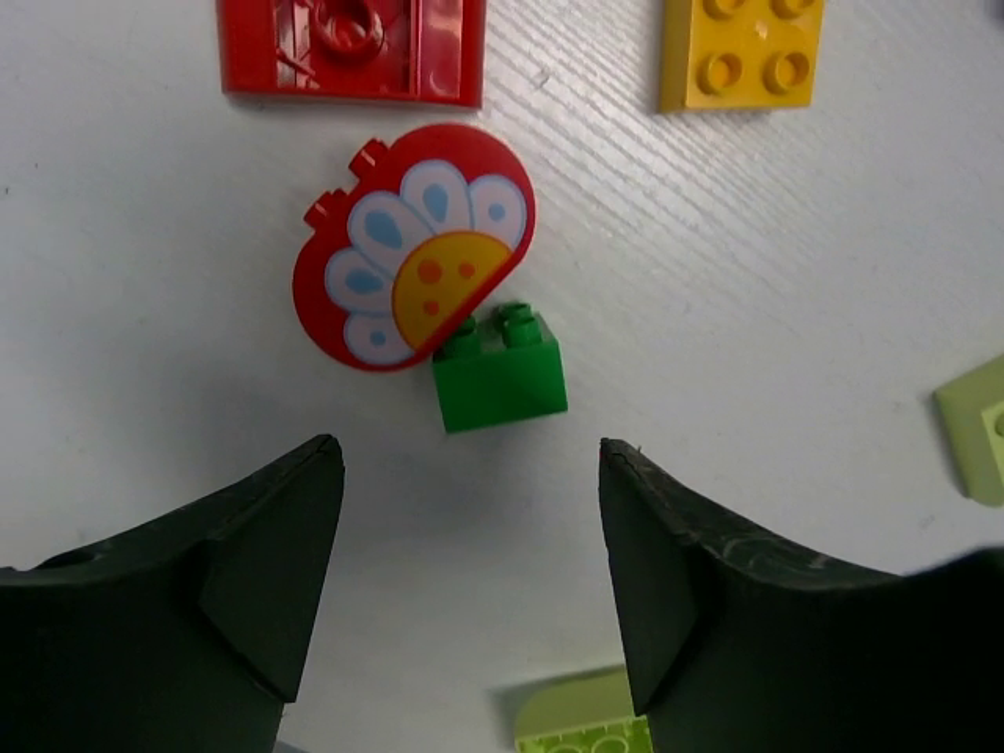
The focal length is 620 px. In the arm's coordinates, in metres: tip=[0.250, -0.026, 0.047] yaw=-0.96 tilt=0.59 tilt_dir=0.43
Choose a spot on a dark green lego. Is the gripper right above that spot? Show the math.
Dark green lego: pixel (496, 369)
Spot straight below the gripper: (465, 437)
Gap right in the image ≈ 0.008 m
Gap up in the image ≈ 0.018 m
Image right, in the arm's axes = (cos(yaw), sin(yaw)) = (cos(-0.96), sin(-0.96)) = (0.574, -0.819)
Image up, in the arm's axes = (-sin(yaw), cos(yaw)) = (0.819, 0.574)
Move = gap right · image right + gap up · image up = 0.008 · (0.574, -0.819) + 0.018 · (0.819, 0.574) = (0.019, 0.004) m
New position = tip + move = (0.250, -0.026) + (0.019, 0.004) = (0.269, -0.022) m
Distance to move = √(0.019² + 0.004²) = 0.019 m
Lined up (within 0.02 m)? 0.019 < 0.02, so yes
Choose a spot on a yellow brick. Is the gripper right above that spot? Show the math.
Yellow brick: pixel (733, 54)
Spot straight below the gripper: (465, 437)
Gap right in the image ≈ 0.063 m
Gap up in the image ≈ 0.089 m
Image right, in the arm's axes = (cos(yaw), sin(yaw)) = (cos(-0.96), sin(-0.96)) = (0.574, -0.819)
Image up, in the arm's axes = (-sin(yaw), cos(yaw)) = (0.819, 0.574)
Move = gap right · image right + gap up · image up = 0.063 · (0.574, -0.819) + 0.089 · (0.819, 0.574) = (0.109, -0.001) m
New position = tip + move = (0.250, -0.026) + (0.109, -0.001) = (0.359, -0.027) m
Distance to move = √(0.109² + (-0.001)²) = 0.109 m
Lined up (within 0.02 m)? 0.109 ≥ 0.02, so no
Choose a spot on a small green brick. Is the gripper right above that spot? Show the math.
Small green brick: pixel (970, 400)
Spot straight below the gripper: (465, 437)
Gap right in the image ≈ 0.155 m
Gap up in the image ≈ -0.001 m
Image right, in the arm's axes = (cos(yaw), sin(yaw)) = (cos(-0.96), sin(-0.96)) = (0.574, -0.819)
Image up, in the arm's axes = (-sin(yaw), cos(yaw)) = (0.819, 0.574)
Move = gap right · image right + gap up · image up = 0.155 · (0.574, -0.819) + (-0.001) · (0.819, 0.574) = (0.088, -0.128) m
New position = tip + move = (0.250, -0.026) + (0.088, -0.128) = (0.338, -0.154) m
Distance to move = √(0.088² + (-0.128)²) = 0.155 m
Lined up (within 0.02 m)? 0.155 ≥ 0.02, so no
